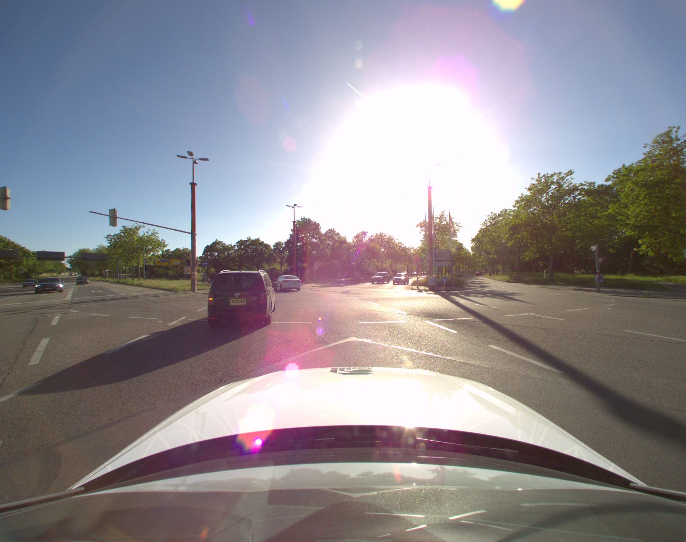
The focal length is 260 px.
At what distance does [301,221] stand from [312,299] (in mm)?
47007

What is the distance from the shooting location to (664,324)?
21.1 ft

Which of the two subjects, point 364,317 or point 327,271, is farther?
point 327,271

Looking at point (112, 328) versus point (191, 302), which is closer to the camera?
point (112, 328)

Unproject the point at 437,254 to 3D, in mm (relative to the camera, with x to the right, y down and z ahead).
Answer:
(11613, -1954, 33248)

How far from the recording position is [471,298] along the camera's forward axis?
44.8 feet

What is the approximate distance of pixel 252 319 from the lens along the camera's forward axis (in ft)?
21.7

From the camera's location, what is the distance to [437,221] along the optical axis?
40.2 meters

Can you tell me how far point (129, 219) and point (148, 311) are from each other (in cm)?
1168

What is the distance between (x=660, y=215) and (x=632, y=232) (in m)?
6.46

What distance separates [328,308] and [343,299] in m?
3.82

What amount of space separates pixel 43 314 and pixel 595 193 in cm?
6197

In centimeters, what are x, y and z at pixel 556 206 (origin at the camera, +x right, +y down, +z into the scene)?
(2521, -752, 3105)

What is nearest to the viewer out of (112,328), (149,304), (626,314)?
(112,328)

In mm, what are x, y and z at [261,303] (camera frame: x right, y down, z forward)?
(-2261, 879, 6755)

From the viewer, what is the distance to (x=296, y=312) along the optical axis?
31.2 ft

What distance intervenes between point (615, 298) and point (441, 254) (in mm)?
20437

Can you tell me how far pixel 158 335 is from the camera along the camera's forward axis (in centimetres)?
631

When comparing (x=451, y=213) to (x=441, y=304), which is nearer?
(x=441, y=304)

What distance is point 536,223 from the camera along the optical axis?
3343cm

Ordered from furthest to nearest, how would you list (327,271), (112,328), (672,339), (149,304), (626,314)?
1. (327,271)
2. (149,304)
3. (626,314)
4. (112,328)
5. (672,339)

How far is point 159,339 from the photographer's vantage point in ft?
19.8

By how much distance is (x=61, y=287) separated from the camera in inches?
1088
